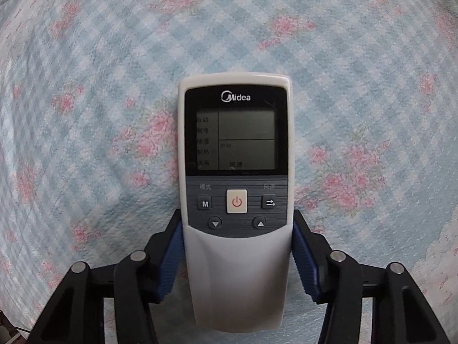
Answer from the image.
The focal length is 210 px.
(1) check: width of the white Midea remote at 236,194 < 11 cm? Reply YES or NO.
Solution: YES
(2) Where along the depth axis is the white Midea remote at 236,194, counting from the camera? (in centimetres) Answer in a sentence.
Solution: The camera is separated from the white Midea remote at 236,194 by 9.9 cm.
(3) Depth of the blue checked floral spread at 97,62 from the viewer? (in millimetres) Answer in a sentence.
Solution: The blue checked floral spread at 97,62 has a depth from the camera of 113 mm.
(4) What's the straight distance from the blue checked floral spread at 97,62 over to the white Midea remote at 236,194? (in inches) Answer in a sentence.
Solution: The segment joining the blue checked floral spread at 97,62 and the white Midea remote at 236,194 has a length of 5.1 in.
